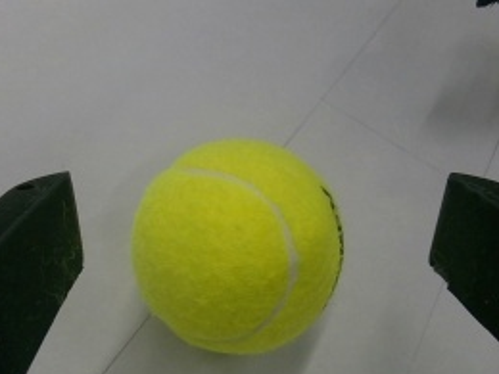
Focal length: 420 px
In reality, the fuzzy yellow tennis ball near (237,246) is 59 millimeters wide.
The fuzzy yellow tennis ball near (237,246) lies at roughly 102 millimeters from the camera.
